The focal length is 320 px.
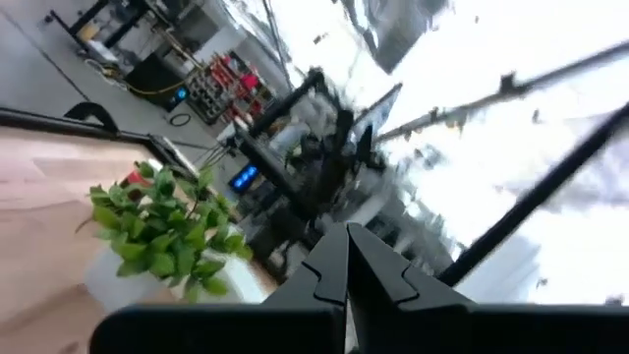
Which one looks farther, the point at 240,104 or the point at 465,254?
the point at 240,104

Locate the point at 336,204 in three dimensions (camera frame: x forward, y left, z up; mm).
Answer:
(736, -45, -55)

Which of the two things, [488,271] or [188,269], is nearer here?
[188,269]

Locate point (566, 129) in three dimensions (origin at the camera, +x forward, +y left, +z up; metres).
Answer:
(2.967, -2.350, 0.481)

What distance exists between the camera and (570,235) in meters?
3.321

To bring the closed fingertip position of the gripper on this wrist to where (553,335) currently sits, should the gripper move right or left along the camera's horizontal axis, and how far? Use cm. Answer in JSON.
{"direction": "right", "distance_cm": 1.7}

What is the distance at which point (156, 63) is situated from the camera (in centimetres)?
413.0

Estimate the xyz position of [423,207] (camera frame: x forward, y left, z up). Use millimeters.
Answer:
(4203, -1399, -365)

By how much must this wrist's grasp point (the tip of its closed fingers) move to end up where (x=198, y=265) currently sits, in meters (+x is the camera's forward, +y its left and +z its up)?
(0.185, 0.121, -0.060)

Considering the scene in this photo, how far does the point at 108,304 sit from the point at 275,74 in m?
4.521

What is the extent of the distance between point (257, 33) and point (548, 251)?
451.0cm

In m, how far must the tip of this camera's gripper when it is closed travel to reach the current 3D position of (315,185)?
0.609

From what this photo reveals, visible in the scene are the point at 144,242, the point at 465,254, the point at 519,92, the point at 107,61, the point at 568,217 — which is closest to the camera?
the point at 144,242

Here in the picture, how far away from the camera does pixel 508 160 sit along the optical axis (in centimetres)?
349.5

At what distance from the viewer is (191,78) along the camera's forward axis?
171.08 inches

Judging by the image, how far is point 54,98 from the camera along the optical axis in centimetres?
246.5

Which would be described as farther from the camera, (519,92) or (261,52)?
(261,52)

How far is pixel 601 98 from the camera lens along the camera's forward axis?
2.690 m

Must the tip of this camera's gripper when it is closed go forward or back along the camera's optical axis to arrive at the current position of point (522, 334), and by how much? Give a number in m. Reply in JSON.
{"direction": "back", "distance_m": 0.074}

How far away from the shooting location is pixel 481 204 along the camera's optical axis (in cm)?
382.6

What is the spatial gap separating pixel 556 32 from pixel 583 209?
181.0cm

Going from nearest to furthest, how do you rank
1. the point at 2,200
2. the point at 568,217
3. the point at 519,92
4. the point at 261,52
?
the point at 2,200
the point at 519,92
the point at 568,217
the point at 261,52

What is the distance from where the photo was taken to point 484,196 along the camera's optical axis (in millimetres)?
3814

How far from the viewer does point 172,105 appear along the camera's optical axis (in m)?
4.364

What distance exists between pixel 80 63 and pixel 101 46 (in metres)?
0.508

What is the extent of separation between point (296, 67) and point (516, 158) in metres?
2.992

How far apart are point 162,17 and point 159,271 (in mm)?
4576
